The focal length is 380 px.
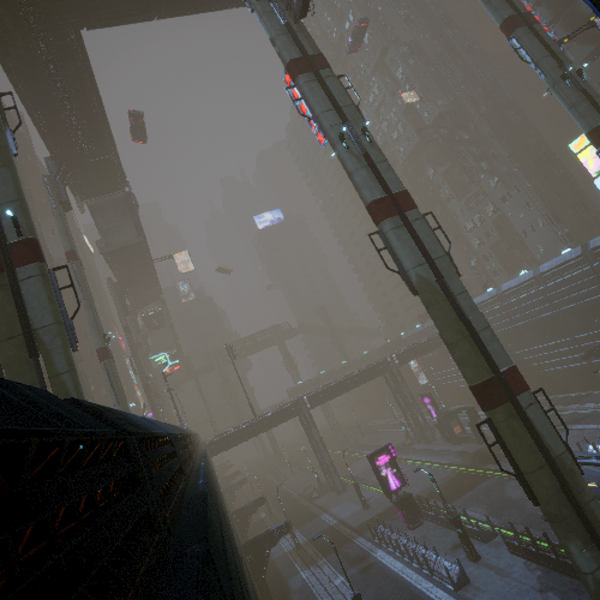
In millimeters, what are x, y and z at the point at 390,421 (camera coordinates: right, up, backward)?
(17550, -24121, -78519)

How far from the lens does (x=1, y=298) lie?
12.9 m

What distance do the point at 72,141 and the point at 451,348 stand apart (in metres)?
35.6

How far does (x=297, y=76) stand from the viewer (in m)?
19.7

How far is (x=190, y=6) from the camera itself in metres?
27.5

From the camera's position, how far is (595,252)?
39.3 m

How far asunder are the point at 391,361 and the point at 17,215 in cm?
4744

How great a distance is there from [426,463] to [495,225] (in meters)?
39.5

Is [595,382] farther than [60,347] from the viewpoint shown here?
Yes

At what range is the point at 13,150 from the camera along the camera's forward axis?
49.3ft

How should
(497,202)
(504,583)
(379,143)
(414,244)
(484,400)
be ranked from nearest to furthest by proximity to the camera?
1. (484,400)
2. (414,244)
3. (504,583)
4. (497,202)
5. (379,143)

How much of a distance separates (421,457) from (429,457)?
995 millimetres

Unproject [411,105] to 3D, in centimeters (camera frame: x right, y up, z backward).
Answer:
(1878, 3361, -6742)

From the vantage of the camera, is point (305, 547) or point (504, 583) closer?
point (504, 583)

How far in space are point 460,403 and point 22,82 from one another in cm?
6887

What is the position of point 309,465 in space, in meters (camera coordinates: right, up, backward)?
(1.36, -31.36, -74.08)

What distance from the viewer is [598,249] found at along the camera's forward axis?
38782 mm

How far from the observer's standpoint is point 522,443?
51.7ft

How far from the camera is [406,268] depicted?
17.5 m

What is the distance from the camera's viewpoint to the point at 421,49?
209 feet

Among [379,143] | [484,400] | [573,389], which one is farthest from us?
[379,143]

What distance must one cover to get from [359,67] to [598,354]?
219 feet
